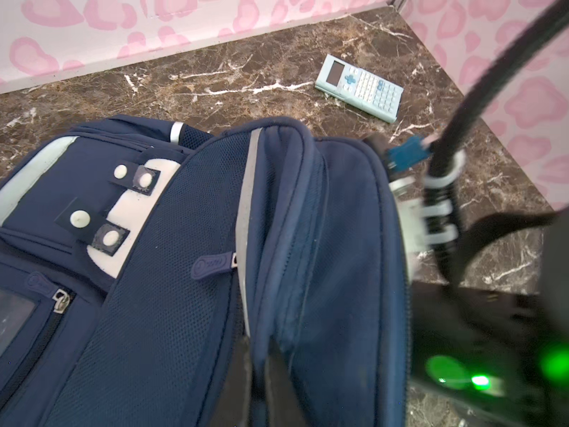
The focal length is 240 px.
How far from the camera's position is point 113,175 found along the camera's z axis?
0.829 ft

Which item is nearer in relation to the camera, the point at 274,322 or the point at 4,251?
the point at 274,322

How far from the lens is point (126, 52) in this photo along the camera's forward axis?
0.398 metres

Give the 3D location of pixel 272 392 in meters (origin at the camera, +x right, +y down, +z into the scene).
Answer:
(-0.004, 0.046, 0.066)

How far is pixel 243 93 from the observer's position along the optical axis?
42.3 centimetres

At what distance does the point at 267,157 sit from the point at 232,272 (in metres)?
0.063

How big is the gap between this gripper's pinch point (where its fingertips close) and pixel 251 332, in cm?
1.5

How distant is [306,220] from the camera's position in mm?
106

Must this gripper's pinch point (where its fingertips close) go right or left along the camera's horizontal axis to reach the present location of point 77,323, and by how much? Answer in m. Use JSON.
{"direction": "left", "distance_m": 0.174}

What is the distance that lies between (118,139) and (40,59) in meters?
0.244

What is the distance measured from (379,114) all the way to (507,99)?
0.304 metres

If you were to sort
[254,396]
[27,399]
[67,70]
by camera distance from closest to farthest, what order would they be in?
[254,396]
[27,399]
[67,70]

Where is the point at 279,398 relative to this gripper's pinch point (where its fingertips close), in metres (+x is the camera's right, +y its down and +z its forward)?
(0.010, -0.004, -0.031)

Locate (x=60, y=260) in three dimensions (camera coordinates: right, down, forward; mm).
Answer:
(-219, 43, 209)

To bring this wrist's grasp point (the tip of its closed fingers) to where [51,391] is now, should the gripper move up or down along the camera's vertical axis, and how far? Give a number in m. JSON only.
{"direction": "down", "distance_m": 0.082}

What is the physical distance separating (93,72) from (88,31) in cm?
5.5

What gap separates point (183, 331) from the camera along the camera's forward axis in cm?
12.4

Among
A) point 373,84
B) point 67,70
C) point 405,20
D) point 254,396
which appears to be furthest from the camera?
point 405,20

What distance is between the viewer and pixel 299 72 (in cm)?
47.1

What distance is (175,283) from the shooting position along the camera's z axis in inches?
5.45

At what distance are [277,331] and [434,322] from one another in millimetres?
89

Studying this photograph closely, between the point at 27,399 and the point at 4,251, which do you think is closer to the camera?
the point at 27,399

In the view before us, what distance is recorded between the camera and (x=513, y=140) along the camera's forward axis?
1.883 ft

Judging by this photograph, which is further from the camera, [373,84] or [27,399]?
[373,84]

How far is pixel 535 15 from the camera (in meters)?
0.487

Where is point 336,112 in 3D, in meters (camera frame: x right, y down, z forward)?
(0.093, -0.177, 0.460)

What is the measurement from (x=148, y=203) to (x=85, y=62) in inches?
13.06
